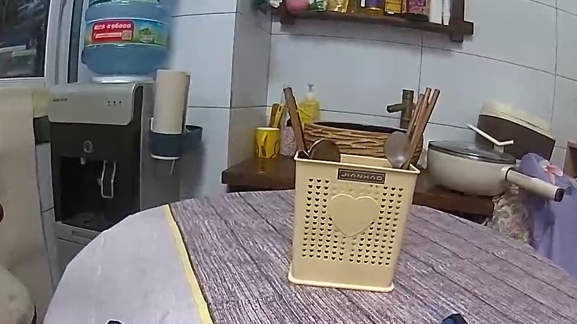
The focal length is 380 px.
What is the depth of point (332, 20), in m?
1.31
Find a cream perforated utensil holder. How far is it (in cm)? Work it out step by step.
Position in the image: (349, 206)
Endpoints: (294, 217), (404, 226)
Apparent size = √((404 - 294)² + (226 - 217)²) = 110 px
Actual size ≈ 13.0 cm
Depth = focal length · actual size / apparent size = 380 · 13.0 / 110 = 44.9 cm
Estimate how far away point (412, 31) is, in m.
1.26
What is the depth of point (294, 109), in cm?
45.6
